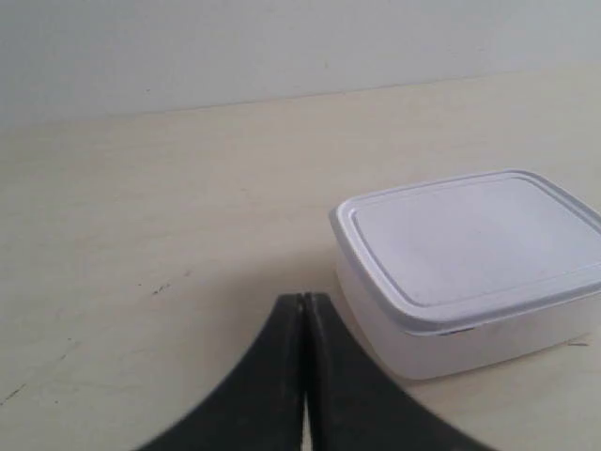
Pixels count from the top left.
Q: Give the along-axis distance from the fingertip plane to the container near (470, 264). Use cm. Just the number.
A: 16.7
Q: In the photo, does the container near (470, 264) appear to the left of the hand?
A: nope
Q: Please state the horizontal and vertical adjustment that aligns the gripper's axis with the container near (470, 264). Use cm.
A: 10.9 to the right; 7.0 down
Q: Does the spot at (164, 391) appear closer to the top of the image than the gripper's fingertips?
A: nope
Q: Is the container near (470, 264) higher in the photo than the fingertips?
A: yep
